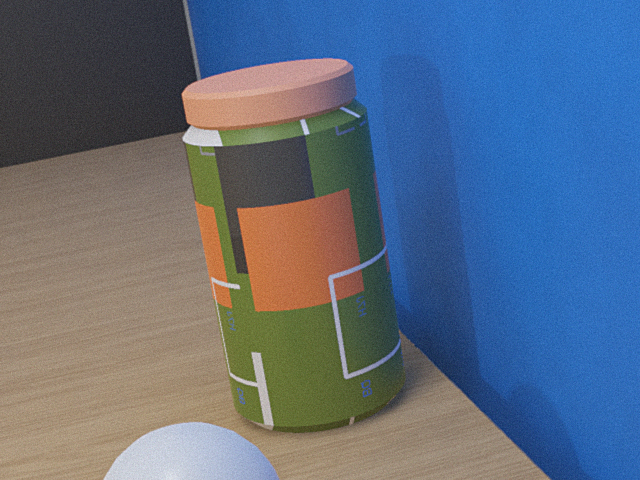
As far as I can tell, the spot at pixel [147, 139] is 1229 mm from the camera.
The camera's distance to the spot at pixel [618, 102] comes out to 350 mm.
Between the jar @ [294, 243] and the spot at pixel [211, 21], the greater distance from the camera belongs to the spot at pixel [211, 21].
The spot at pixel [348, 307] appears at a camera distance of 475 mm.
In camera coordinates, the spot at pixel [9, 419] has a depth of 557 mm.
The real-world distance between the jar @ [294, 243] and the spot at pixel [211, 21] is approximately 668 mm.
